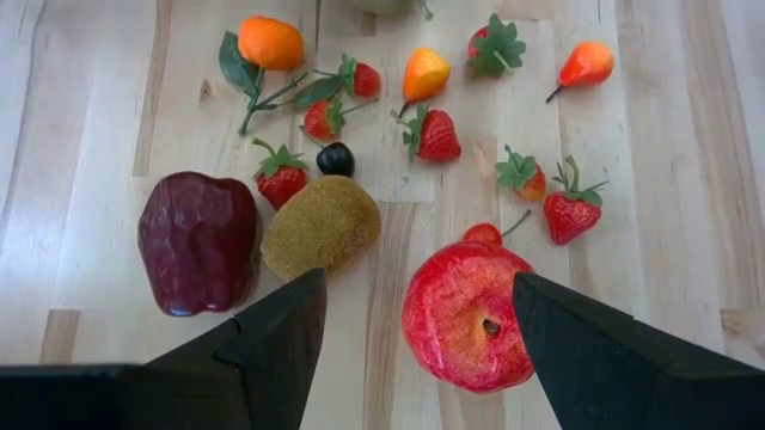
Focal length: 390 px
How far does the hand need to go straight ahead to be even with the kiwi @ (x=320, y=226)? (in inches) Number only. 3.9
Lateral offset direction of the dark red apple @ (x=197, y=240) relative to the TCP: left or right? left
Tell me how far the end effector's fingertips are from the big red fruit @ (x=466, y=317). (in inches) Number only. 3.3
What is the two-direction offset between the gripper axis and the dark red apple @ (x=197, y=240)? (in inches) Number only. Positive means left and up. (4.4, -1.0)
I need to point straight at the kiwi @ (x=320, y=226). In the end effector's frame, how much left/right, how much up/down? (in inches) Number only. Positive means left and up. (1.8, -0.8)
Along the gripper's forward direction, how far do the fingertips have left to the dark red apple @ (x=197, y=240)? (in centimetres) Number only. 9.4
